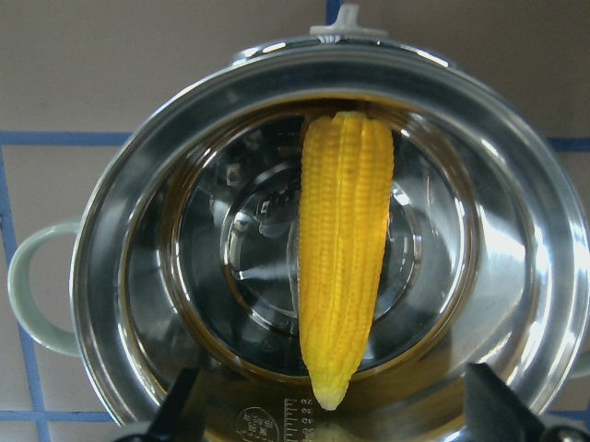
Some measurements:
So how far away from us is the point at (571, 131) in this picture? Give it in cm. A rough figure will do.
The point at (571, 131) sits about 31 cm away.
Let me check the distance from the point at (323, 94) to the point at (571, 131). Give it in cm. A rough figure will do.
Approximately 23 cm.
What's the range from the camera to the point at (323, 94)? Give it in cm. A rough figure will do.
It's roughly 18 cm from the lens.
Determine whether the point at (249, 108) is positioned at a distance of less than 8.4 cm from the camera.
No
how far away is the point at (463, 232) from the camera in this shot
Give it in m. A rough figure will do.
Somewhere near 0.26 m.
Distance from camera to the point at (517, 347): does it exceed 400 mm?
No
